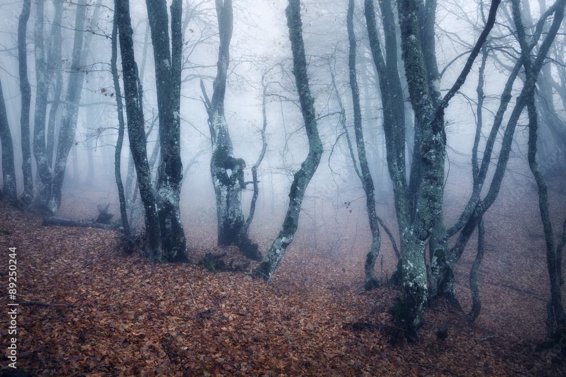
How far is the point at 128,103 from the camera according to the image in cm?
607

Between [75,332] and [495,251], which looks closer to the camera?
[75,332]

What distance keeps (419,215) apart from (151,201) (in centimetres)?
624

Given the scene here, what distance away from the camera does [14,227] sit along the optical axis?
7.59 meters

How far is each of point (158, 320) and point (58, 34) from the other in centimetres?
1757

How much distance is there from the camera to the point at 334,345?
494 centimetres

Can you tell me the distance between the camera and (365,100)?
22078mm

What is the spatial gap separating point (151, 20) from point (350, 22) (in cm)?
685

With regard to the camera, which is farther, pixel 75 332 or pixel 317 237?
pixel 317 237

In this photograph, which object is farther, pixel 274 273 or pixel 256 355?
pixel 274 273

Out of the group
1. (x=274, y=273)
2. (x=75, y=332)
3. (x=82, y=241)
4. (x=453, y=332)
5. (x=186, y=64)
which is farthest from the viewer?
(x=186, y=64)

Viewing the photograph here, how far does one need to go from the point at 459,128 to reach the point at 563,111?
18.8 m

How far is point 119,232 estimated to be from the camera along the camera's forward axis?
9.02 metres

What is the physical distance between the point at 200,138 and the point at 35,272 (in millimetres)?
27857

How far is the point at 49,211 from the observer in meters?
10.9

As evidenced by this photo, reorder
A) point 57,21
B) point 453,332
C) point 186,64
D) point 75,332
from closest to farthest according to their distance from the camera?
point 75,332 < point 453,332 < point 57,21 < point 186,64

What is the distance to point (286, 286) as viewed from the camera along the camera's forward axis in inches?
310

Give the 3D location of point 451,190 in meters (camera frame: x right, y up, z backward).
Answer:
(12.24, -0.16, -18.47)

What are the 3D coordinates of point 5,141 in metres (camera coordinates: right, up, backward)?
(-11.11, 1.88, -10.17)

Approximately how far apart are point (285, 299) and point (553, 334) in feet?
19.7

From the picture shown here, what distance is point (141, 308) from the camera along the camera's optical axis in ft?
15.1

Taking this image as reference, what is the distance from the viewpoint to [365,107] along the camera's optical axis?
21.2m

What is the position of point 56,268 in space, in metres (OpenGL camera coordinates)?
(-4.90, -1.74, -5.51)
